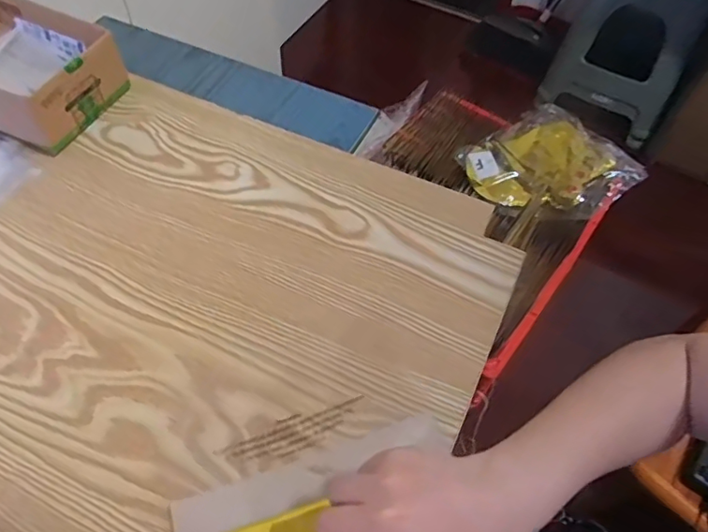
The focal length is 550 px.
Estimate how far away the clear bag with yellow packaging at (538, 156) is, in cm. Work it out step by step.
Edges: (459, 165), (641, 165)
Physical span ≈ 28.9 cm
Span in the image = 641 - 459 = 182 px
Distance = focal length · physical span / span in the image = 550 · 28.9 / 182 = 87.3 cm
